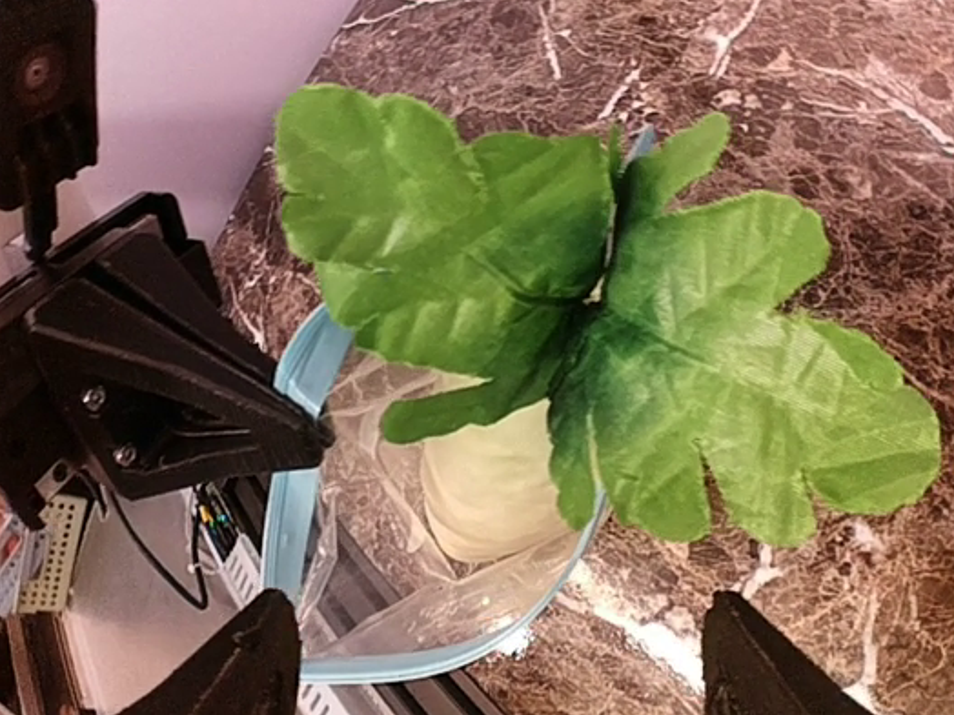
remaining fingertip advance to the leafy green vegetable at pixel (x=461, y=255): 3.4 centimetres
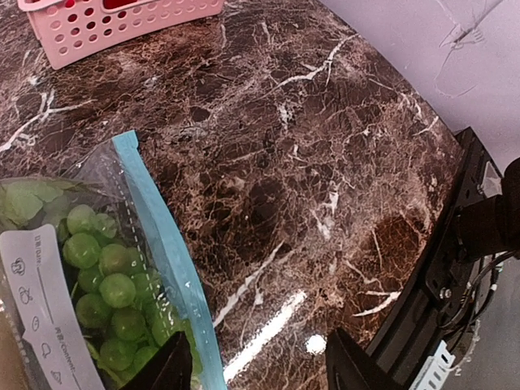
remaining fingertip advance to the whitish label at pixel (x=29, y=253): 2.0 centimetres
